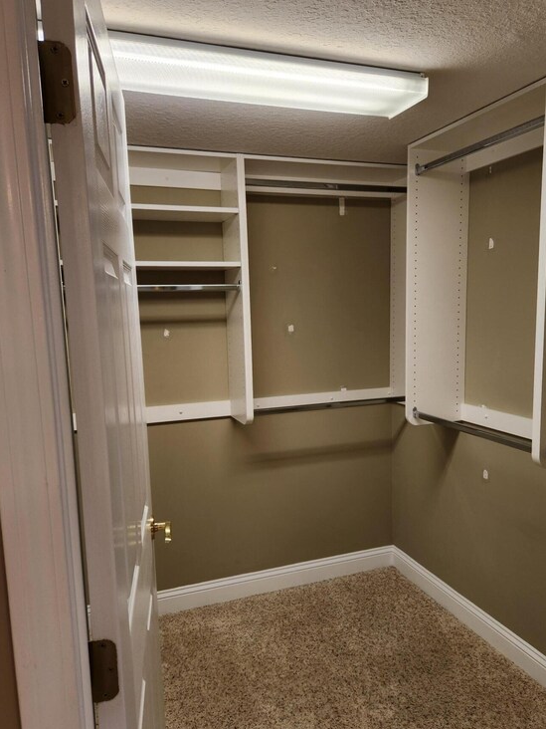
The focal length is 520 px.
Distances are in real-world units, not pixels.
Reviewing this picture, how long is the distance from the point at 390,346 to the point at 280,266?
2.75 feet

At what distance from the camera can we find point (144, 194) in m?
2.59

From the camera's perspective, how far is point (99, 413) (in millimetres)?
697

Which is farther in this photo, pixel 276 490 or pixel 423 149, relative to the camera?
pixel 276 490

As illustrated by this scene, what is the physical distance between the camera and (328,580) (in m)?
3.07

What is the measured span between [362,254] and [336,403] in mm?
880

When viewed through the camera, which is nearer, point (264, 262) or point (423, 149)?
point (423, 149)

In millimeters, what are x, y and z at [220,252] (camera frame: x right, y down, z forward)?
(-278, -591, 2753)

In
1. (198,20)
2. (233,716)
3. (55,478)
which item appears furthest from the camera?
(233,716)

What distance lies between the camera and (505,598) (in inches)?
92.3

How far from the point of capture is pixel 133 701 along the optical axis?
83 cm

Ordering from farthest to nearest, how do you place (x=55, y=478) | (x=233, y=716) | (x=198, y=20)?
(x=233, y=716) > (x=198, y=20) > (x=55, y=478)

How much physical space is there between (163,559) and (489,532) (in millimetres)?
1688

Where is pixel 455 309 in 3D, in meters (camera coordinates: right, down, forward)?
(0.90, -0.27, 2.53)

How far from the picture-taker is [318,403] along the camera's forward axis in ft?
9.69

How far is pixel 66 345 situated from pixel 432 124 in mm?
1978

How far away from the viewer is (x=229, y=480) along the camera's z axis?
2.87m

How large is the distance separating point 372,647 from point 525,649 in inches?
26.7

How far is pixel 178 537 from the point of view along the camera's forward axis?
2802mm

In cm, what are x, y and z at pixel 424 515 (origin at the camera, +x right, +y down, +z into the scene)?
(87, 87, 292)

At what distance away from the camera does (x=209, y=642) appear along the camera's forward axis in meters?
2.52

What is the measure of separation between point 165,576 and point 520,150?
8.78 feet

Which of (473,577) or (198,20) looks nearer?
(198,20)
